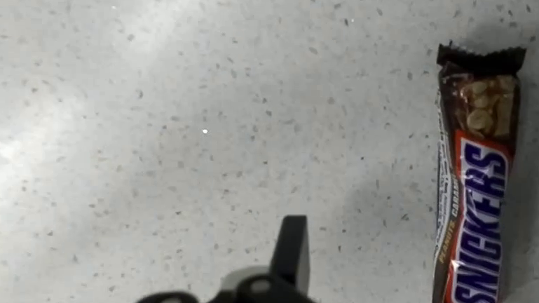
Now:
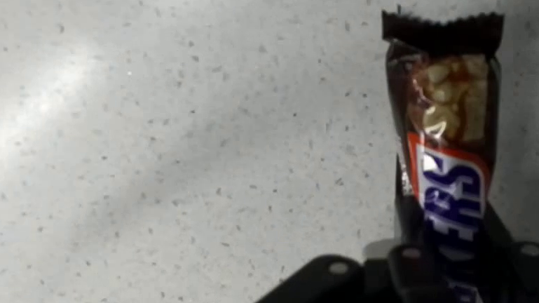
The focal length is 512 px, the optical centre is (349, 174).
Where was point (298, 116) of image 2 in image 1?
[366, 158]
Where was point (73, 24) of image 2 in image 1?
[153, 89]
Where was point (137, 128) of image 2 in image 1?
[212, 181]
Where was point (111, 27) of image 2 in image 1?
[191, 89]
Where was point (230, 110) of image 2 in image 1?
[303, 158]
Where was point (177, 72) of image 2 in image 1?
[252, 127]
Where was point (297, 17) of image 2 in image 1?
[364, 70]
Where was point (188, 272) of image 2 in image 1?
out of view
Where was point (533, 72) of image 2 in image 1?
out of view
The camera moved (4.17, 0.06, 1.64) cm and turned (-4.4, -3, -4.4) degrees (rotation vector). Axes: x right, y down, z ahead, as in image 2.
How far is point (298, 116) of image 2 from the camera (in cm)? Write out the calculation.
In image 1: (366, 158)
Lens distortion: small
With the camera's turn undone = (366, 158) rotated by (4.4, 3, 4.4) degrees = (396, 121)
Disparity in x = 396 - 298 = 98 px
Pixels from centre = 396 - 349 = 47 px
Depth = (focal length * move right - pixels from centre * move ahead) / disparity = (512 * 4.17 - 47 * 1.64) / 98 = (2135.04 - 77.08) / 98 = 2057.96 / 98 = 21.0 cm
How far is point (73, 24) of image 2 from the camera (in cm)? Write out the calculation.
In image 1: (153, 89)
Lens distortion: small
With the camera's turn undone = (153, 89) rotated by (4.4, 3, 4.4) degrees = (189, 36)
Disparity in x = 189 - 73 = 116 px
Pixels from centre = 189 - 349 = -160 px
Depth = (focal length * move right - pixels from centre * move ahead) / disparity = (512 * 4.17 - (-160) * 1.64) / 116 = (2135.04 - (-262.4)) / 116 = 2397.44 / 116 = 20.7 cm
